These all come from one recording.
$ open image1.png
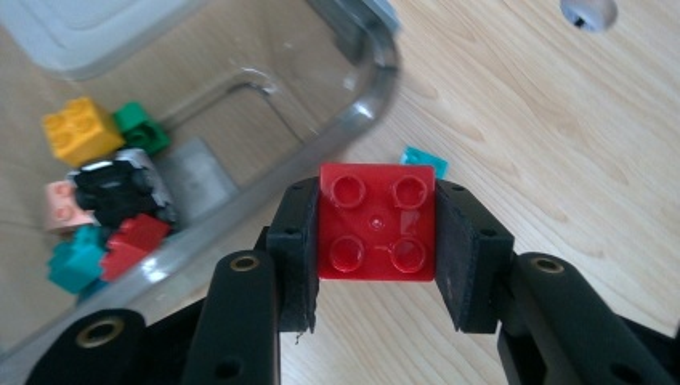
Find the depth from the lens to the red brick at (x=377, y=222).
10.2 cm
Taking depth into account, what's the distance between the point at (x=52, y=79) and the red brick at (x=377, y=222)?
32.0 cm
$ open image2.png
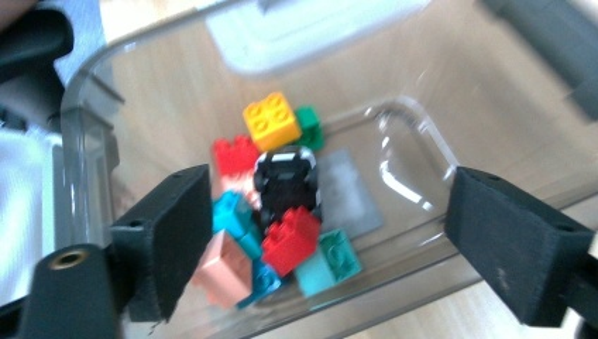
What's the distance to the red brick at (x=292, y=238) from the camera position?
18.4 cm
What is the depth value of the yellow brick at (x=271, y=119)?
21.5 cm
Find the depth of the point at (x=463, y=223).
8.6 cm
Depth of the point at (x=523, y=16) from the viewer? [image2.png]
15.5 cm
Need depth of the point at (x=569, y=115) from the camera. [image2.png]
24.9 cm
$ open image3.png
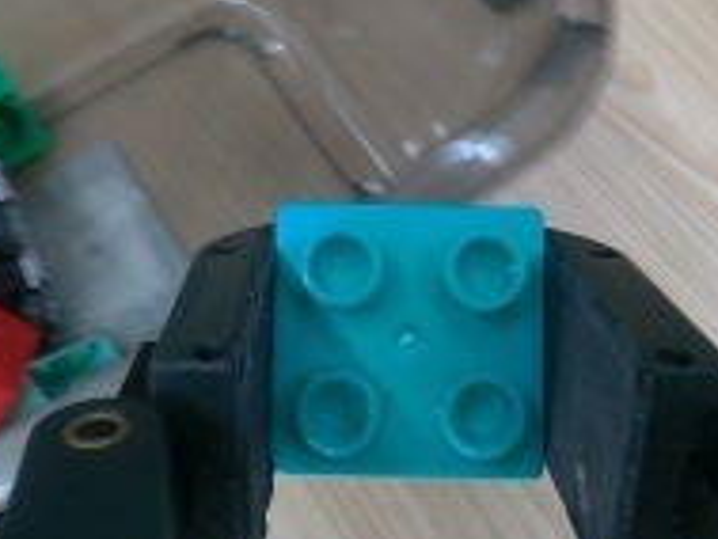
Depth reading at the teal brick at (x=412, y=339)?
10.3 cm
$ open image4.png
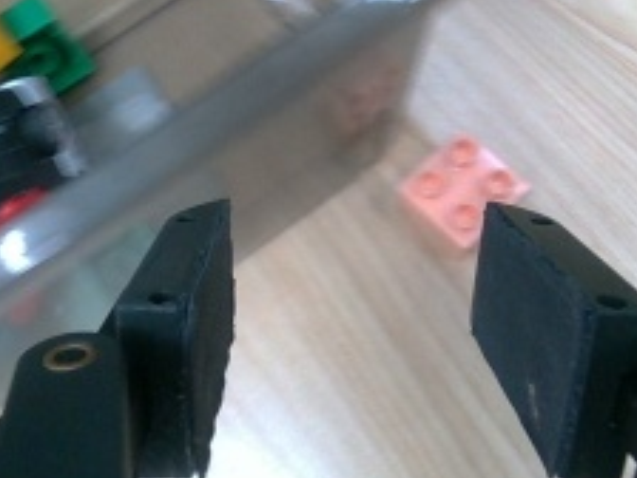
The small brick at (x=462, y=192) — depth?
21.2 cm
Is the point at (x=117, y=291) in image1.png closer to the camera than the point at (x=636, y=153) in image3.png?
yep
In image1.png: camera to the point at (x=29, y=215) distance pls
25.1 cm
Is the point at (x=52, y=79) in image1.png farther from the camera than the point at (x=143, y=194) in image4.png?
yep
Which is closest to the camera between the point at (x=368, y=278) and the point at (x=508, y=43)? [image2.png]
the point at (x=368, y=278)
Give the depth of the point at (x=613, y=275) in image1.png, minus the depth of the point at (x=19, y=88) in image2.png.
-17.5 cm
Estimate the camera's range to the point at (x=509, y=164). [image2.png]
23.9 cm
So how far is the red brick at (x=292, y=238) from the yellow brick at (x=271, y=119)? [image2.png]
8.3 cm
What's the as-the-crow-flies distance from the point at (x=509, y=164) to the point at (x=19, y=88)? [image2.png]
58.8 cm
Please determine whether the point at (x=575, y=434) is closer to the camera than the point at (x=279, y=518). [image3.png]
yep
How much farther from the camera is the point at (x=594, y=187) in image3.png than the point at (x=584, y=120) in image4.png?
5.0 cm
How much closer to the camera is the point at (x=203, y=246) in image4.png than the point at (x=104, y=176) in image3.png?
18.8 cm
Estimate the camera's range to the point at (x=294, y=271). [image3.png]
10.4 cm
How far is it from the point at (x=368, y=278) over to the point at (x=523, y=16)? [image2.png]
18.1 cm
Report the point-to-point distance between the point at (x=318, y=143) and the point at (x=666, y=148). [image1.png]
29.7 cm
